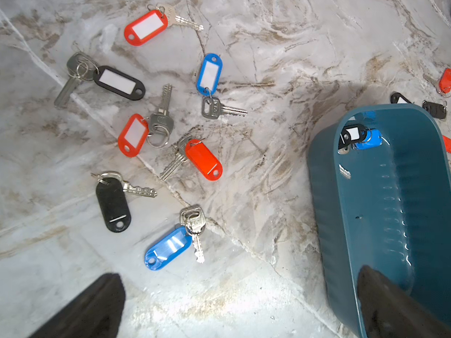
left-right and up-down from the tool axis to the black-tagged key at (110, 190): 12 cm to the left and 5 cm down
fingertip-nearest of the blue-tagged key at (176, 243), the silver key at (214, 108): The blue-tagged key
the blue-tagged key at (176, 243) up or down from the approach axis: Down
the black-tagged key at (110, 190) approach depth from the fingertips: 12 cm
